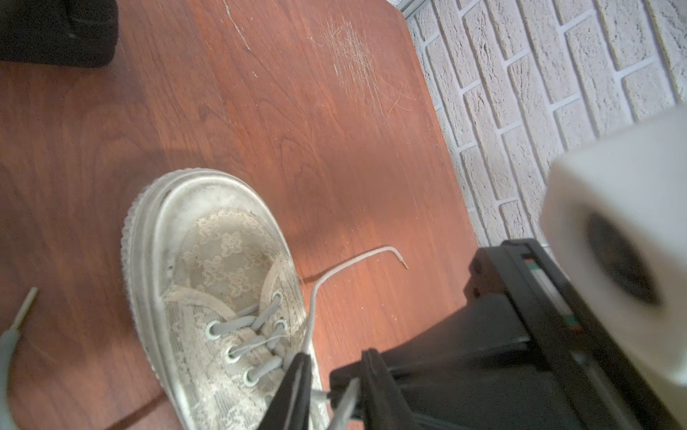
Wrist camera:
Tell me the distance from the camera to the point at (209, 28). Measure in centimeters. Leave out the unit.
21.8
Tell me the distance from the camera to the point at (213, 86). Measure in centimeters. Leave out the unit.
20.9
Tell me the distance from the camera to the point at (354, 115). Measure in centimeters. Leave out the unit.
34.3
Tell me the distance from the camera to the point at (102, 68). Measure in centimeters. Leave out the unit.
15.9
